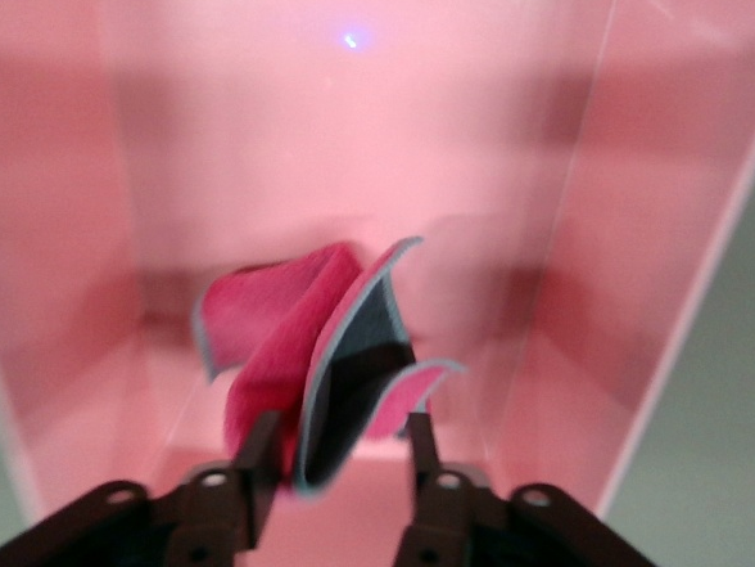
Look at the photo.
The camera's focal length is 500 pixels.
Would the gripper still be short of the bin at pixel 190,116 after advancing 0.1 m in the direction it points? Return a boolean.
False
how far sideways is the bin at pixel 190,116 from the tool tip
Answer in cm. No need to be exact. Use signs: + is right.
-8
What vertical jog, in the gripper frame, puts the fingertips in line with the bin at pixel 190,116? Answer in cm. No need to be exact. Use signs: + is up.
12
